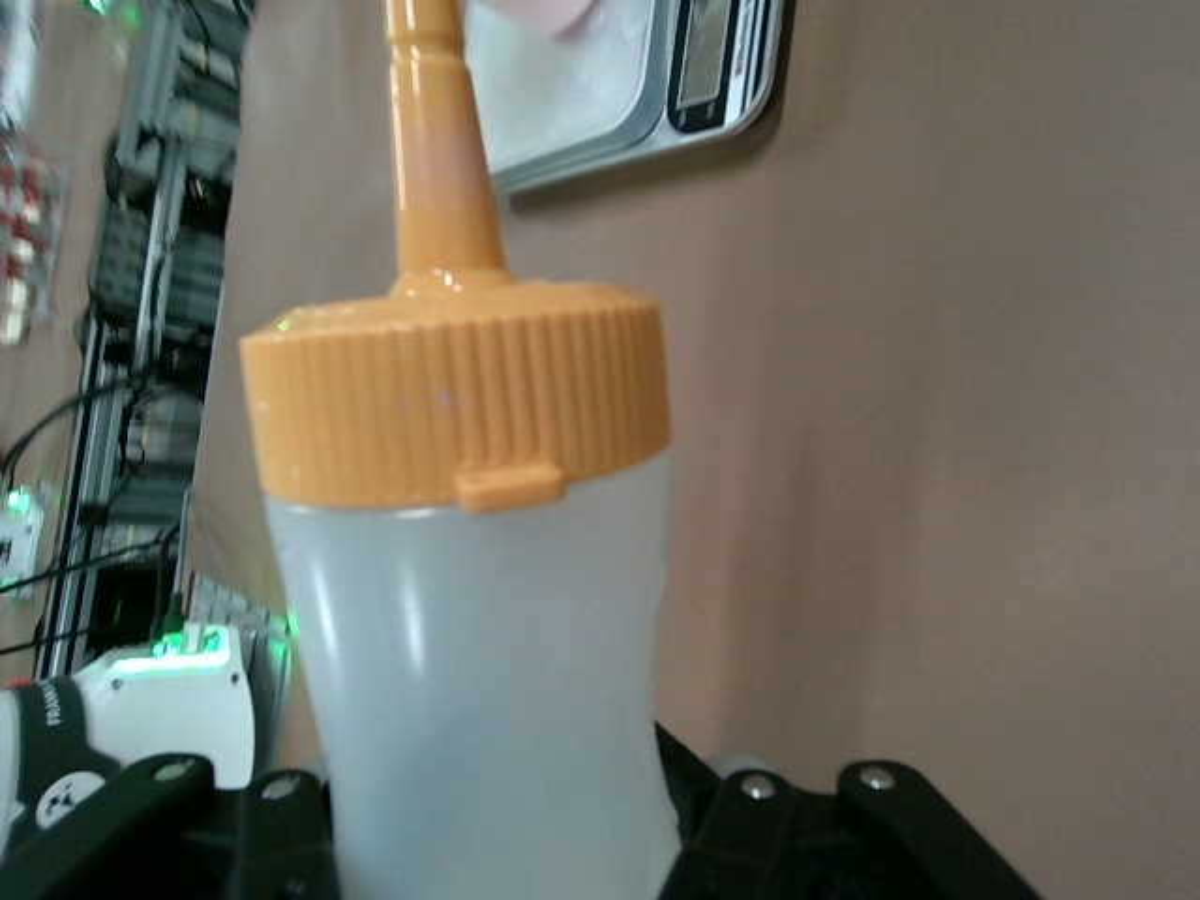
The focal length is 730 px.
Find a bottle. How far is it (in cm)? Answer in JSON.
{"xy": [460, 430], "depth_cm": 7.4}
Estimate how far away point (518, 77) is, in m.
0.375
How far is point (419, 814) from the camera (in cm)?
8.8
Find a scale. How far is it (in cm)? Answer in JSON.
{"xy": [647, 75], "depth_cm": 31.7}
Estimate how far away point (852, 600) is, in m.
0.259
